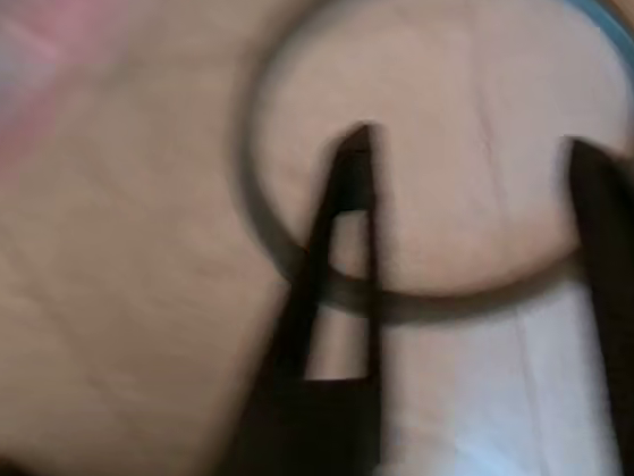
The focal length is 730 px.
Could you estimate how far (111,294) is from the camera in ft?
1.623

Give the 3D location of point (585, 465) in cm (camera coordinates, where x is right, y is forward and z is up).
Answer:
(23.7, 63.0, -20.1)

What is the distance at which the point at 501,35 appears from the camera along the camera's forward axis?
38.1 centimetres

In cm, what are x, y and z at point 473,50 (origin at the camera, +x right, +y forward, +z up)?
(8.6, 38.7, 10.3)

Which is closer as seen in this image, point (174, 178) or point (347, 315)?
point (174, 178)

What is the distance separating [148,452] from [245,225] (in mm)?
236

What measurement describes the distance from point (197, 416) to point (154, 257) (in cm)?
15.7

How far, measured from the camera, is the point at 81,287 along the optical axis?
491 mm

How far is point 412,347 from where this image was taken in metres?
0.539

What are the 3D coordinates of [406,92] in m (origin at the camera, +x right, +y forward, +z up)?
(0.050, 0.405, 0.082)

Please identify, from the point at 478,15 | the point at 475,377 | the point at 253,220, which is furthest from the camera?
the point at 475,377

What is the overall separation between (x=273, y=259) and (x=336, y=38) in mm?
157

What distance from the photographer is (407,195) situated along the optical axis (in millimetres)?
451

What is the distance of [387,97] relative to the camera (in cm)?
40.7

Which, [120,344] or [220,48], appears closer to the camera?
[220,48]

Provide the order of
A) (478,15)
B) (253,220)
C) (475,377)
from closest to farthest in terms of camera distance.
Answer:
(478,15)
(253,220)
(475,377)

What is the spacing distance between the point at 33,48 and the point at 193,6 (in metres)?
0.086

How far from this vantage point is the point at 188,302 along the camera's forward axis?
50.1 centimetres

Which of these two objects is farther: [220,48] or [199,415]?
[199,415]

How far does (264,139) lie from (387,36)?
93mm

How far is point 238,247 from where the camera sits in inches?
18.62

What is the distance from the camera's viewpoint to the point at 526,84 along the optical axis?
1.314 feet

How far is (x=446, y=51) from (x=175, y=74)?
0.483 ft
